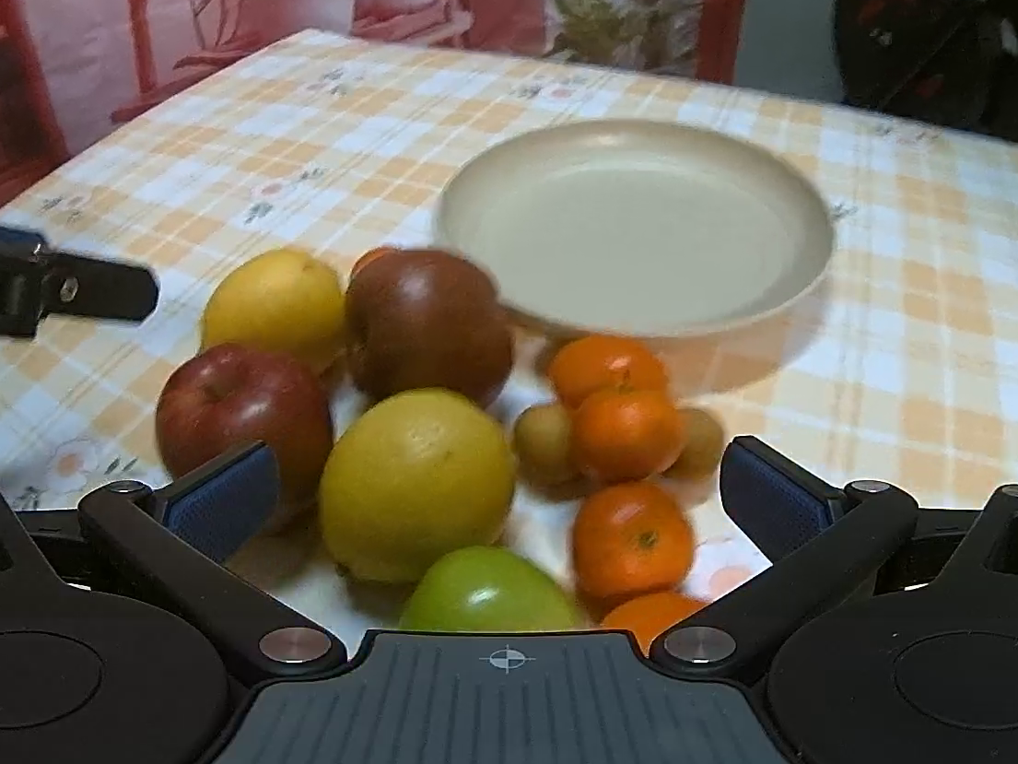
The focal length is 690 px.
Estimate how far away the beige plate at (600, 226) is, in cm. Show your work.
Real size ≈ 19.5 cm
Edge pixels: (437, 212), (833, 243)
Apparent size = √((833 − 437)² + (243 − 212)²) = 397 px
Distance from the camera = focal length × real size / apparent size = 690 × 19.5 / 397 = 33.9 cm
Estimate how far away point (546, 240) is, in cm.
35.1
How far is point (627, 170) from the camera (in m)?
0.400
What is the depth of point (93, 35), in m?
0.633
